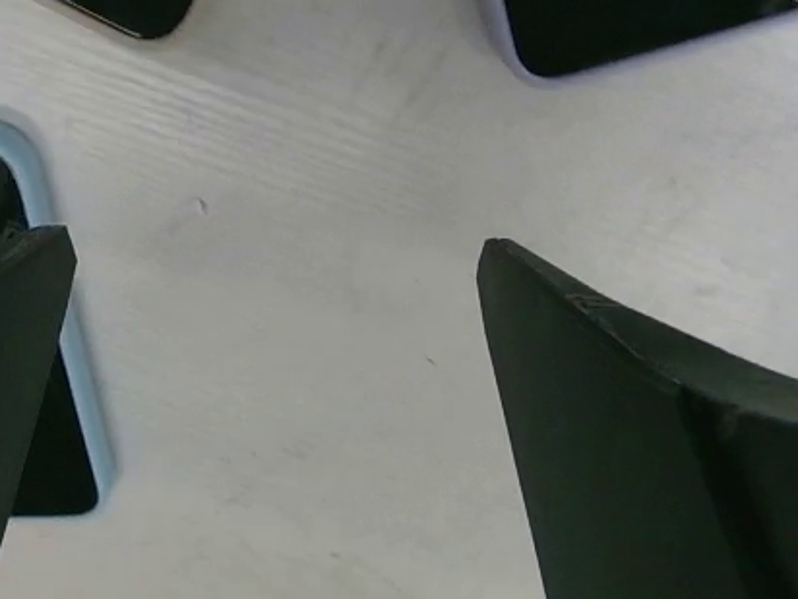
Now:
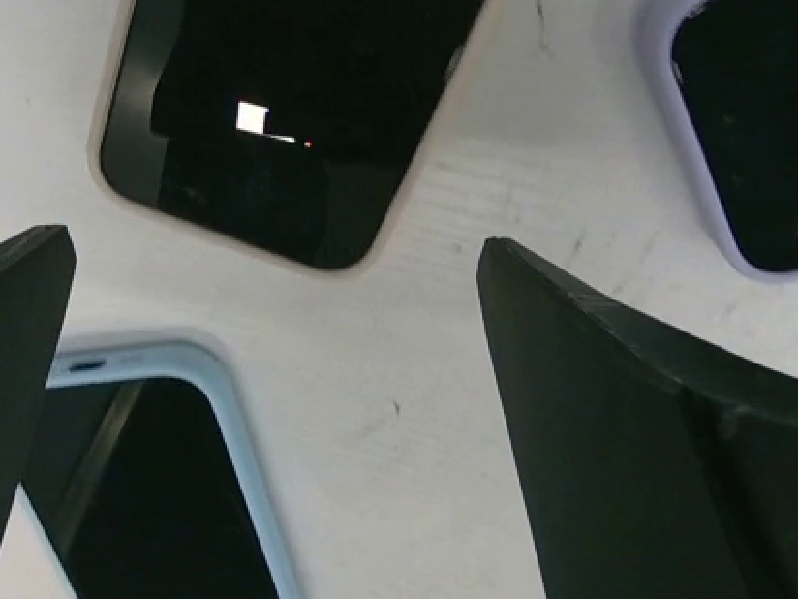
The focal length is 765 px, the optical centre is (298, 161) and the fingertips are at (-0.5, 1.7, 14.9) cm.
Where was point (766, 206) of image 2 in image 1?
[543, 12]
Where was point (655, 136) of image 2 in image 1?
out of view
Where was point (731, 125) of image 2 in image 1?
out of view
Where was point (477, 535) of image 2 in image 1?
[271, 341]
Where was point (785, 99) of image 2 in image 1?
out of view
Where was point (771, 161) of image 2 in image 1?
out of view
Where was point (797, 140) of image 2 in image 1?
out of view
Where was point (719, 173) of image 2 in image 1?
out of view
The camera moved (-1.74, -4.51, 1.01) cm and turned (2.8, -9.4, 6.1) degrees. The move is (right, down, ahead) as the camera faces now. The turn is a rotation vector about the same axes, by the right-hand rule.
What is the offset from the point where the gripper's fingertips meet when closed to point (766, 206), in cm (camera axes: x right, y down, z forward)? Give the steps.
Same point in image 1: (543, 12)
Lens distortion: small
With the camera's turn undone = (543, 12) rotated by (-2.8, 9.4, -6.1) degrees = (670, 8)
Shift in y = 8 − 206 = -198 px
Pixels from centre = 8 − 161 = -153 px
Depth = (focal length × move down − pixels from centre × move ahead) / shift = (765 × (-4.51) − (-153) × 1.01) / (-198) = (-3450.15 − (-154.53)) / (-198) = -3295.62 / (-198) = 16.6 cm
Right of the camera ≈ 10.3 cm
Down from the camera ≈ 1.0 cm
Offset = (right, down, depth) − fingertips = (10.3, 1.0, 16.6) − (-0.5, 1.7, 14.9) = (10.8, -0.7, 1.7) cm
Between the fingers? no
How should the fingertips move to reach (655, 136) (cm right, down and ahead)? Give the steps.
Same point in image 1: out of view, so can't triangulate
Depth by eye ≈ 17.3 cm
Right of the camera = (x − centre x) × depth / focal length = (655 − 298) × 17.3 / 765 = 8.1 cm
Down from the camera = (y − centre y) × depth / focal length = (136 − 161) × 17.3 / 765 = -0.6 cm
Offset = (right, down, depth) − fingertips = (8.1, -0.6, 17.3) − (-0.5, 1.7, 14.9) = (8.6, -2.3, 2.4) cm
Between the fingers? no
